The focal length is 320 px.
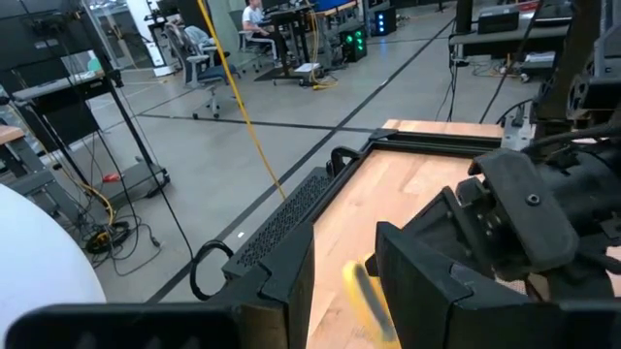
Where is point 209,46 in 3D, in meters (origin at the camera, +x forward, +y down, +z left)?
(4.157, -1.754, 1.384)

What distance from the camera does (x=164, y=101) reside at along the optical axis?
201.42 inches

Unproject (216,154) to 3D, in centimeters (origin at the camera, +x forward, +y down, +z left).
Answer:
(308.7, -22.7, 94.6)

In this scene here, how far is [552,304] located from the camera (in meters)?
0.037

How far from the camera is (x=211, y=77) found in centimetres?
385.2

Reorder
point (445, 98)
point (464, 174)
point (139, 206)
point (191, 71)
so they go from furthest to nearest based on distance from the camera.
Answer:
point (191, 71) → point (445, 98) → point (139, 206) → point (464, 174)

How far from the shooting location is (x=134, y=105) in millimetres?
5231

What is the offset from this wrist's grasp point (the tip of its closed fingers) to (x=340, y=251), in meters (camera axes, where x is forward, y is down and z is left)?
(0.418, 0.105, -0.035)

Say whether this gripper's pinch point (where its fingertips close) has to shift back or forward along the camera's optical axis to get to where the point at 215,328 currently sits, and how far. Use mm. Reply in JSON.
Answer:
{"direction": "back", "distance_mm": 74}

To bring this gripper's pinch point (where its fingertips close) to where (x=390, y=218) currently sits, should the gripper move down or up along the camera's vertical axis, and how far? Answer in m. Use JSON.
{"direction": "down", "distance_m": 0.055}

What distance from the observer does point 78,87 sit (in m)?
2.186

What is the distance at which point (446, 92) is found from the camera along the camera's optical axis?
3.263 m

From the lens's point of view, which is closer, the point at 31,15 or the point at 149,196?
the point at 31,15

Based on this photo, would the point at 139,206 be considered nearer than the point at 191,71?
Yes

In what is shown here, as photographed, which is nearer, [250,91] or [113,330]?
[113,330]

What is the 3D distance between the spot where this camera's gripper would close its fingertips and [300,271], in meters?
0.039

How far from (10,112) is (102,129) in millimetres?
2232

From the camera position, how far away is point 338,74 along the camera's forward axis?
464.4cm

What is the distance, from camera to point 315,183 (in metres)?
1.152

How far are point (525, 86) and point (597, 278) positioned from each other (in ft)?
11.697

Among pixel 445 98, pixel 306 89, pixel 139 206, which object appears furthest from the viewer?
pixel 306 89

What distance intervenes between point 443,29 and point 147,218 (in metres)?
5.831

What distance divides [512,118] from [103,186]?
9.909ft

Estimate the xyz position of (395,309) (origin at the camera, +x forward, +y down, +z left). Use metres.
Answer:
(0.088, 0.037, -0.023)

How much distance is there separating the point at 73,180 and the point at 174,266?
1.415 m

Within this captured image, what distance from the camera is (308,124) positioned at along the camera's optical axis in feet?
10.774

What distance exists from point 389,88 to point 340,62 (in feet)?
5.260
